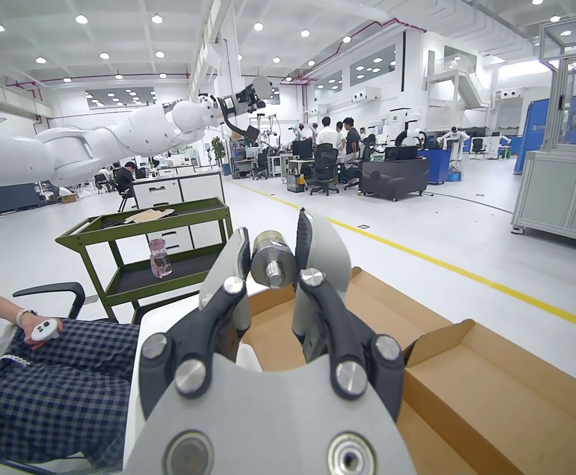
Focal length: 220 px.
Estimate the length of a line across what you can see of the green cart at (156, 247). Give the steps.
True size ≈ 65.9 cm
Endpoints: (91, 281), (229, 211)
Apparent size = √((229 - 91)² + (281 - 211)²) = 155 px
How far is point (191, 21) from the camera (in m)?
3.745
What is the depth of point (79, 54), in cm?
421.2
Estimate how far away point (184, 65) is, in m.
5.620
